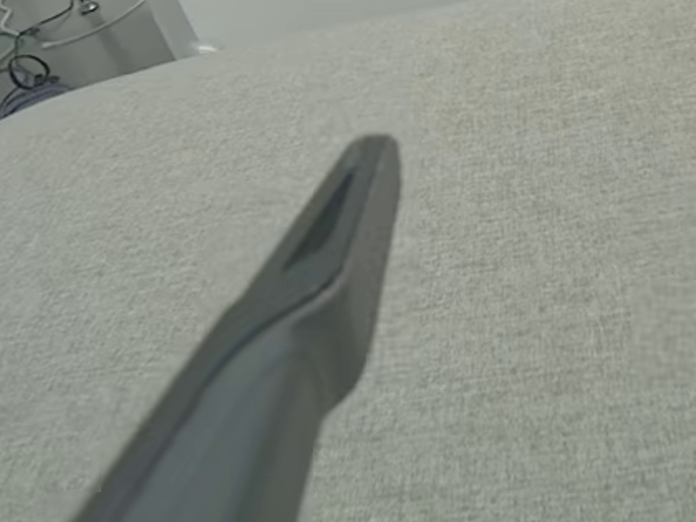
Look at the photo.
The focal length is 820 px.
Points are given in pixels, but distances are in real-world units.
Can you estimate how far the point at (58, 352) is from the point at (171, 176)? Roughly 3.5 in.
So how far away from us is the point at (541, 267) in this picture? Roughly 9.3 in.
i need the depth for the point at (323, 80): Roughly 14.7 in.
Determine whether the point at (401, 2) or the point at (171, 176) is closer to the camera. The point at (171, 176).
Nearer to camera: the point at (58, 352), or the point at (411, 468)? The point at (411, 468).
